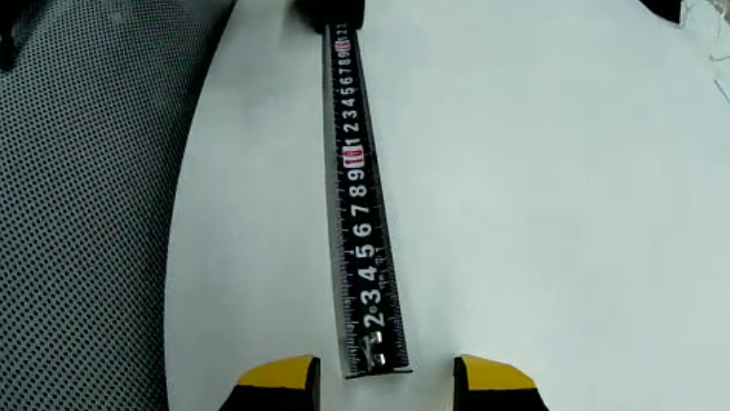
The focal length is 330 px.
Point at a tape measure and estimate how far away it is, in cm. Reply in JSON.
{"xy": [368, 305], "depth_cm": 13.1}
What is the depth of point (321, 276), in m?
0.146
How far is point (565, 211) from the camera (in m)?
0.159
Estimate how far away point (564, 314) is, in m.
0.134
